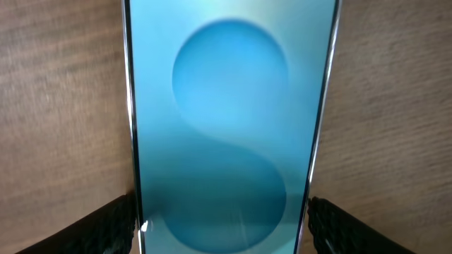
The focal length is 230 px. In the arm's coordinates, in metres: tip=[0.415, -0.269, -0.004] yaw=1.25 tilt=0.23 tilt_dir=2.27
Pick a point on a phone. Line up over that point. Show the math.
Phone: at (228, 57)
Going straight down, the gripper lands at: (223, 208)
Offset right in the image ≈ 0.001 m
Offset up in the image ≈ 0.059 m
Image right, in the arm's axes = (cos(yaw), sin(yaw)) = (cos(1.25), sin(1.25)) = (0.315, 0.949)
Image up, in the arm's axes = (-sin(yaw), cos(yaw)) = (-0.949, 0.315)
Move = offset right × image right + offset up × image up = 0.001 × (0.315, 0.949) + 0.059 × (-0.949, 0.315) = (-0.056, 0.020) m
Target = tip + move = (0.415, -0.269) + (-0.056, 0.020) = (0.359, -0.249) m
Distance to move = √((-0.056)² + 0.020²) = 0.059 m
Lined up already (within 0.02 m)? 0.059 ≥ 0.02, so no
